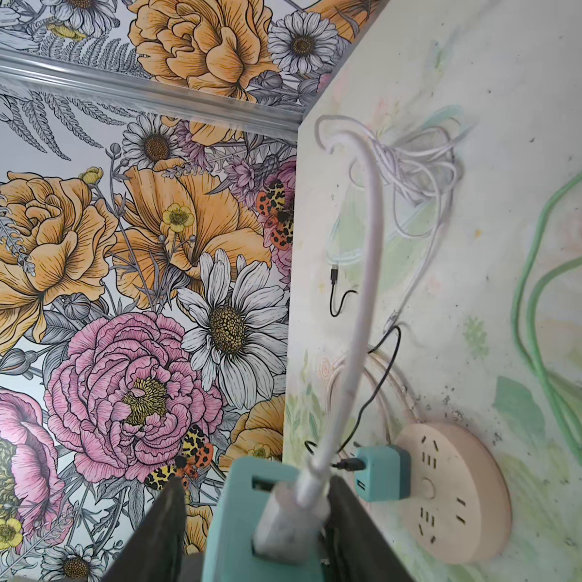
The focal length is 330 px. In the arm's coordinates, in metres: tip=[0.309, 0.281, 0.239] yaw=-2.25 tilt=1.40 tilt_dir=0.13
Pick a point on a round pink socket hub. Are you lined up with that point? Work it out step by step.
Round pink socket hub: at (453, 489)
Where the gripper would land if lowered vertically: right of the picture
Error right in the picture ~ -0.135 m
Error up in the picture ~ -0.035 m
Picture right, in the arm's axes = (cos(yaw), sin(yaw)) = (cos(-2.25), sin(-2.25)) = (-0.628, -0.778)
Picture up, in the arm's axes = (-sin(yaw), cos(yaw)) = (0.778, -0.628)
Move = error right * picture right + error up * picture up = -0.135 * (-0.628, -0.778) + (-0.035) * (0.778, -0.628) = (0.058, 0.127) m
New position = tip + move = (0.309, 0.281) + (0.058, 0.127) = (0.367, 0.408) m
Distance to move = sqrt(0.058**2 + 0.127**2) = 0.140 m
Lined up (within 0.02 m)? 0.140 >= 0.02, so no
